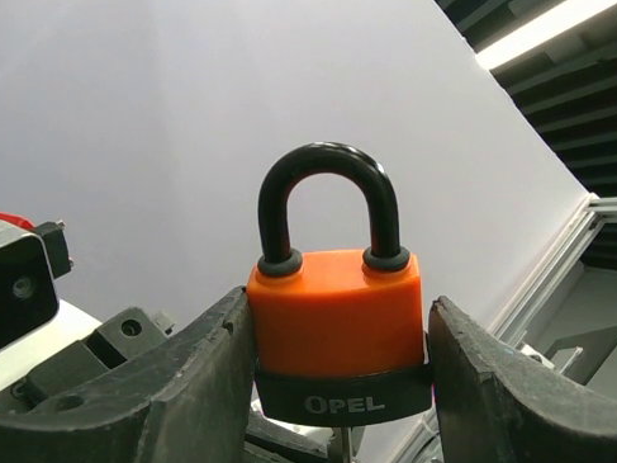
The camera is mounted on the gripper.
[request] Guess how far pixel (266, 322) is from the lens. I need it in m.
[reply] It's roughly 0.129 m from the lens.
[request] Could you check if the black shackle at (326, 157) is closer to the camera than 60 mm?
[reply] nope
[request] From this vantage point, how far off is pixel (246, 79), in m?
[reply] Close to 0.779 m.
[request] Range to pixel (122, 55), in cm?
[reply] Around 75.4 cm.
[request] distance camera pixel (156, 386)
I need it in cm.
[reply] The depth is 8.3 cm.
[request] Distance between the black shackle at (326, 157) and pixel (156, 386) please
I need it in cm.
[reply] roughly 6.0 cm
